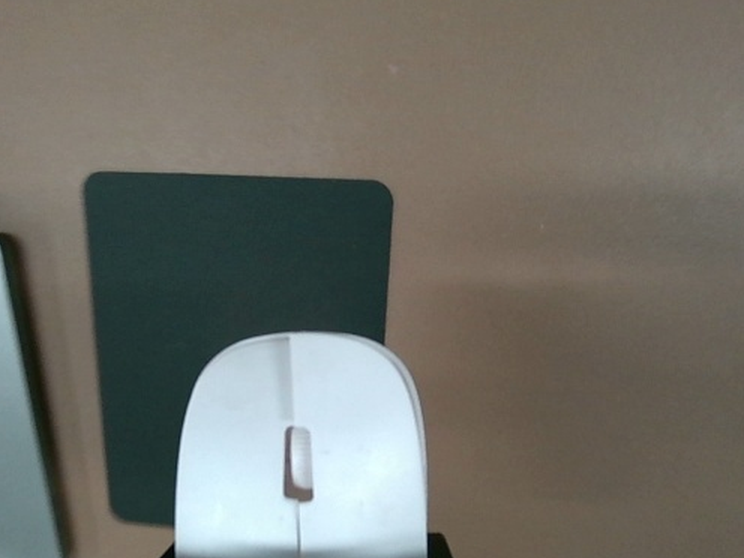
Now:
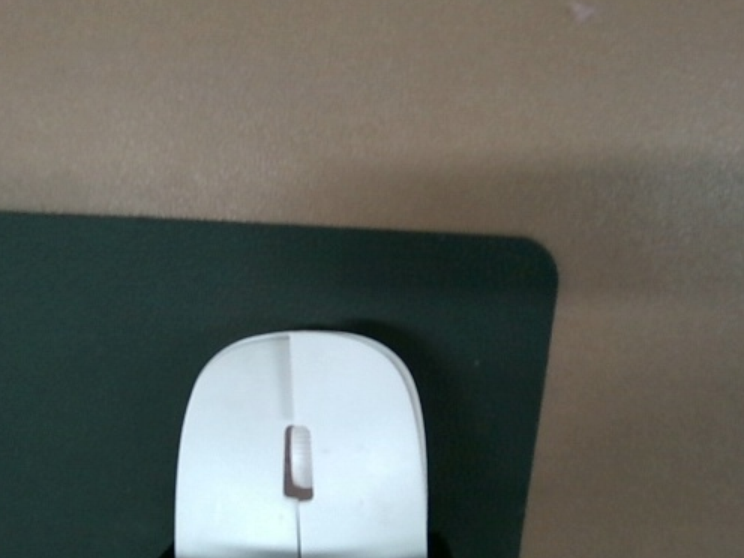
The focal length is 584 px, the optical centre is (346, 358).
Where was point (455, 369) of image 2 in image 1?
[342, 251]
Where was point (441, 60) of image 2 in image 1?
[328, 92]
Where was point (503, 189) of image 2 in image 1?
[361, 156]
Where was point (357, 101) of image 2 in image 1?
[288, 113]
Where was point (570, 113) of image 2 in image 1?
[392, 117]
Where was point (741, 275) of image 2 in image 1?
[482, 198]
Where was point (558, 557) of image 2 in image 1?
[403, 354]
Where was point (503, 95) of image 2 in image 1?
[358, 109]
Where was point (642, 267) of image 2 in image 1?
[433, 195]
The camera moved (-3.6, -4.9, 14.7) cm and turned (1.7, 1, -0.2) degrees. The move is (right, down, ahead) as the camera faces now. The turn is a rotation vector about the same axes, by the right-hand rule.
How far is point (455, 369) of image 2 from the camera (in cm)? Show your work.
Match in image 1: (342, 251)
Lens distortion: small
With the camera's turn undone = (342, 251) rotated by (-1.7, -1, 0.2) degrees = (332, 269)
Disparity in x = 332 - 455 = -123 px
Pixels from centre = 332 - 346 = -14 px
Depth = (focal length * move right - pixels from centre * move ahead) / disparity = (584 * (-3.6) - (-14) * 14.7) / (-123) = (-2102.4 - (-205.8)) / (-123) = -1896.6 / (-123) = 15.4 cm
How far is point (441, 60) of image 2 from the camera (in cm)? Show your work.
Match in image 1: (328, 92)
Lens distortion: small
With the camera's turn undone = (328, 92) rotated by (-1.7, -1, 0.2) degrees = (319, 112)
Disparity in x = 319 - 441 = -122 px
Pixels from centre = 319 - 346 = -27 px
Depth = (focal length * move right - pixels from centre * move ahead) / disparity = (584 * (-3.6) - (-27) * 14.7) / (-122) = (-2102.4 - (-396.9)) / (-122) = -1705.5 / (-122) = 14.0 cm
